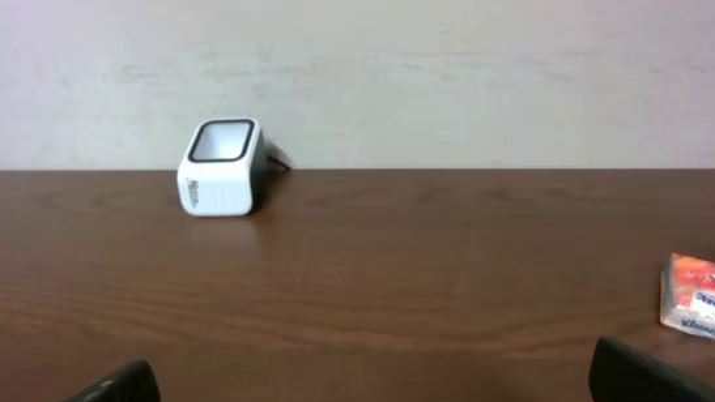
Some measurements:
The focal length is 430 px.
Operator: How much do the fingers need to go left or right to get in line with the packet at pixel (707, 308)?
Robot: right by 25.1 cm
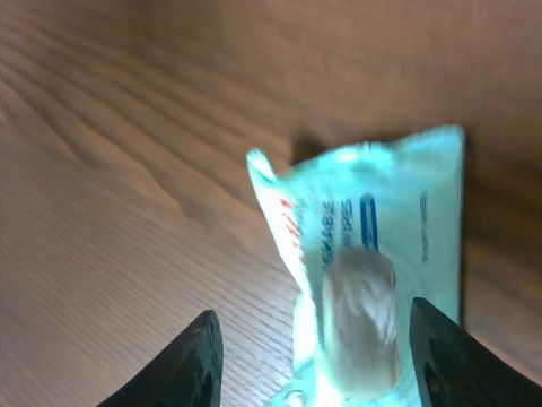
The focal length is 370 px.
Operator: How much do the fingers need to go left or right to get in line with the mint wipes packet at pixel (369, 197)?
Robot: right by 2.1 cm
